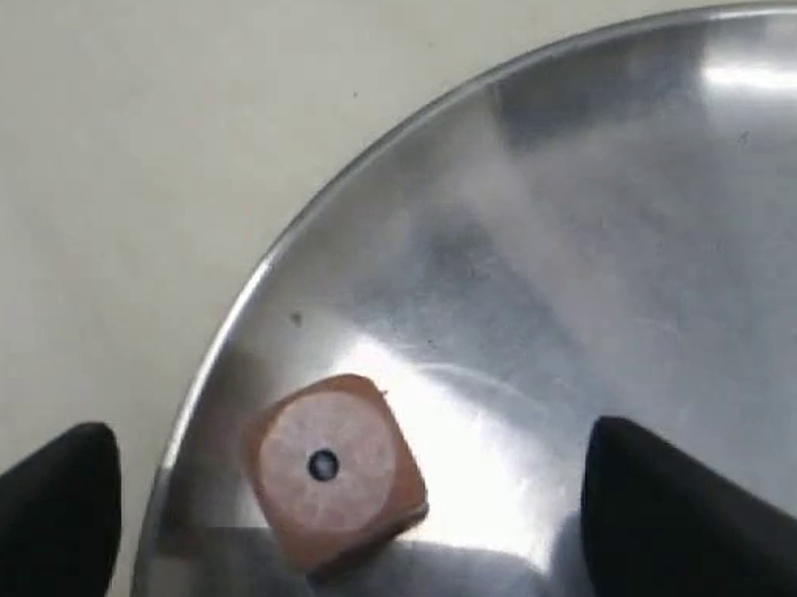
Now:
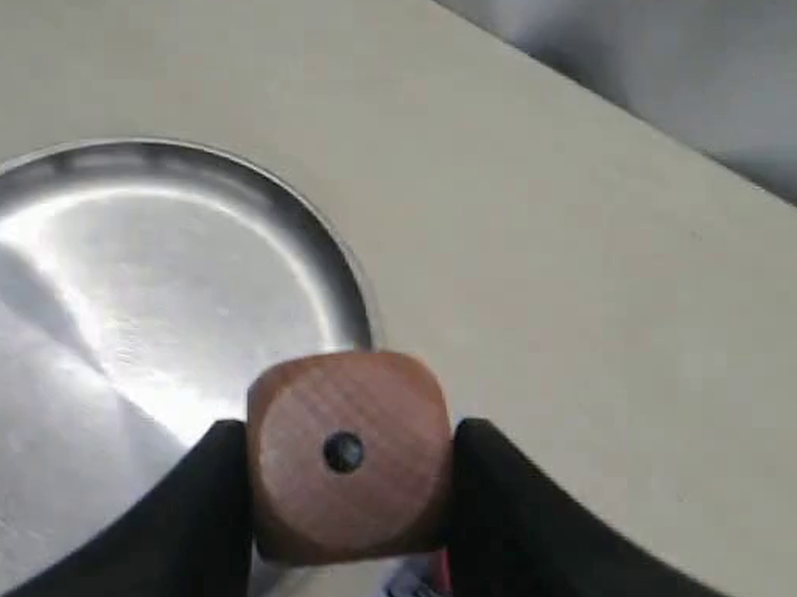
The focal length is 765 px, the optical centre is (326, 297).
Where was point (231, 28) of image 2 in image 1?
out of view
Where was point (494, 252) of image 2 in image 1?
out of view
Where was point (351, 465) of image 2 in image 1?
moved
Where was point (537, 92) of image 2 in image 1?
out of view
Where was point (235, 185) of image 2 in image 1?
out of view
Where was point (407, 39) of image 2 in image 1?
out of view
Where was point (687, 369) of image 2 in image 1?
out of view
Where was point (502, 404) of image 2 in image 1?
out of view
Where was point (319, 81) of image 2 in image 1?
out of view
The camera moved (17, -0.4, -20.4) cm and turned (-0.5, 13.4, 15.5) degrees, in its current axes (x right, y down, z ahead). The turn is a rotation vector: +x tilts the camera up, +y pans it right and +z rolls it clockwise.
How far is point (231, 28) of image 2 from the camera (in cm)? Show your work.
Same point in image 1: out of view, so can't triangulate
Depth ≈ 44.7 cm
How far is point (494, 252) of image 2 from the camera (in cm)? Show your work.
Same point in image 1: out of view, so can't triangulate
Depth ≈ 40.1 cm
